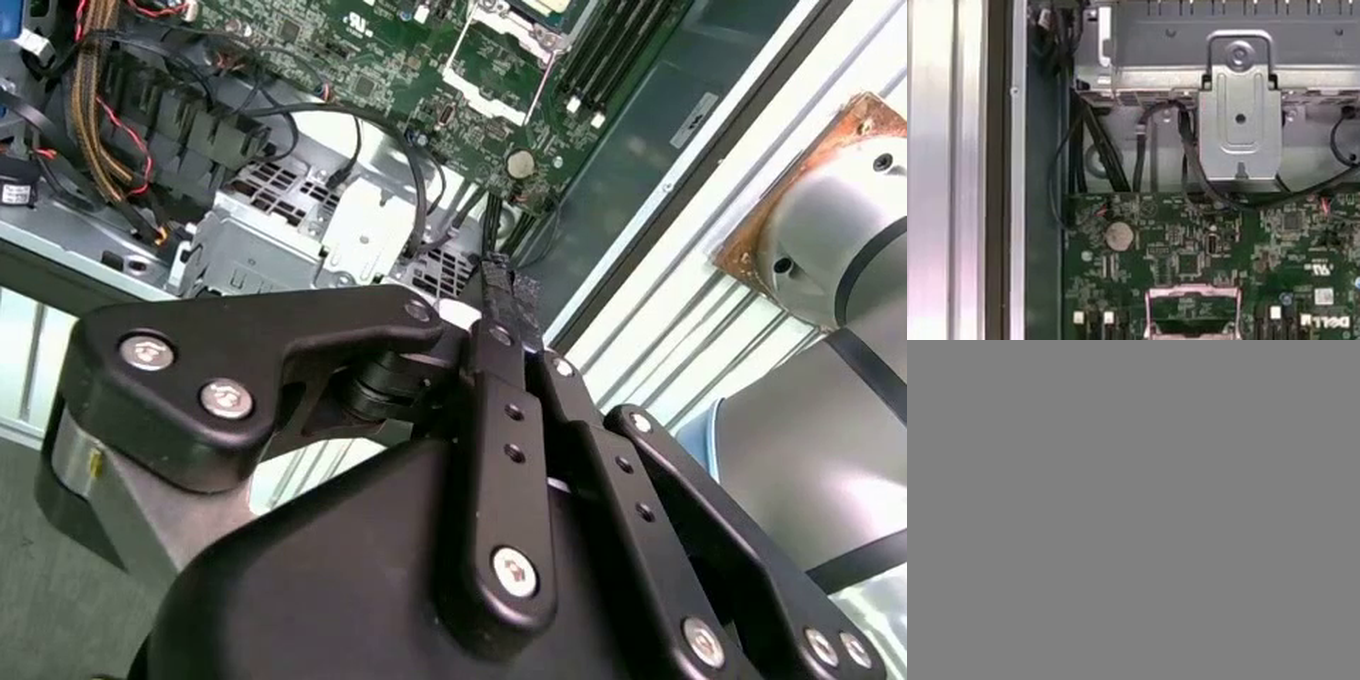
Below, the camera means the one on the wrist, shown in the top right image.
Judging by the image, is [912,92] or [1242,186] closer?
[1242,186]

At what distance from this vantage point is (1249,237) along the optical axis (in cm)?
43.9

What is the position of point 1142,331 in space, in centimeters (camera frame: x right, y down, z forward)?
(0.7, 11.4, 44.2)

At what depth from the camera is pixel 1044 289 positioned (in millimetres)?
384

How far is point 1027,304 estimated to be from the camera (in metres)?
0.309

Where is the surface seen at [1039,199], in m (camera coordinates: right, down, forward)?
(-0.054, 0.017, 0.366)

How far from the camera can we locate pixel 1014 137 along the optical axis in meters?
0.299

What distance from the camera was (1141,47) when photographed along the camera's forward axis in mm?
362

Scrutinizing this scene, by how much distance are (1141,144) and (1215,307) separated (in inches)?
5.09

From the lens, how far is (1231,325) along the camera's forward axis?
43.8 cm

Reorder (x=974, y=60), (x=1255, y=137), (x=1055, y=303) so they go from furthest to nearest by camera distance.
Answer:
(x=974, y=60)
(x=1055, y=303)
(x=1255, y=137)

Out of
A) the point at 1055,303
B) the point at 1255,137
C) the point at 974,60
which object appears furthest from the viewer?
the point at 974,60

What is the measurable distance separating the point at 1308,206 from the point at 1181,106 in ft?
0.391

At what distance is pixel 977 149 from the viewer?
474 millimetres

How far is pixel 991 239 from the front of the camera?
300 mm

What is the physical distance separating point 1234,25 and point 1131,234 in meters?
0.164

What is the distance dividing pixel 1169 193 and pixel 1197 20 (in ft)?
0.441

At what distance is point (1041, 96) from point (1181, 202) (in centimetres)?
14.1

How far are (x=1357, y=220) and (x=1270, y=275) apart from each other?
0.241 ft

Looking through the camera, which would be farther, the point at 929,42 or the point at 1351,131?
the point at 929,42

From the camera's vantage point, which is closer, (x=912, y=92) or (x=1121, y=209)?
(x=1121, y=209)

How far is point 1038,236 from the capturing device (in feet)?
1.171

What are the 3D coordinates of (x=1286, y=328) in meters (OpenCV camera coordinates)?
(0.107, 0.111, 0.431)
